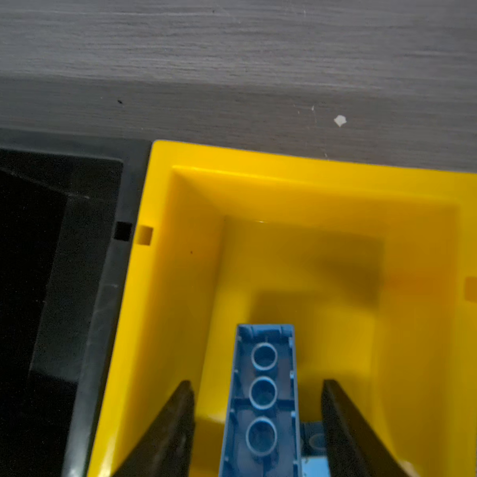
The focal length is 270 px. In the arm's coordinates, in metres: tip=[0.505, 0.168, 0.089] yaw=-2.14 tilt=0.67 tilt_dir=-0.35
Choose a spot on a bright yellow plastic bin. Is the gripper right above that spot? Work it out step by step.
Bright yellow plastic bin: pixel (346, 251)
Where the gripper would land: (286, 350)
Offset right in the picture ≈ 0.039 m
Offset up in the picture ≈ 0.057 m
Picture right, in the arm's axes = (cos(yaw), sin(yaw)) = (cos(-2.14), sin(-2.14)) = (-0.539, -0.842)
Picture up, in the arm's axes = (-sin(yaw), cos(yaw)) = (0.842, -0.539)
Move = offset right × picture right + offset up × picture up = 0.039 × (-0.539, -0.842) + 0.057 × (0.842, -0.539) = (0.027, -0.064) m
Goal = tip + move = (0.505, 0.168) + (0.027, -0.064) = (0.532, 0.104) m
Distance to move = √(0.027² + (-0.064)²) = 0.069 m
Lined up (within 0.02 m)? 0.069 ≥ 0.02, so no
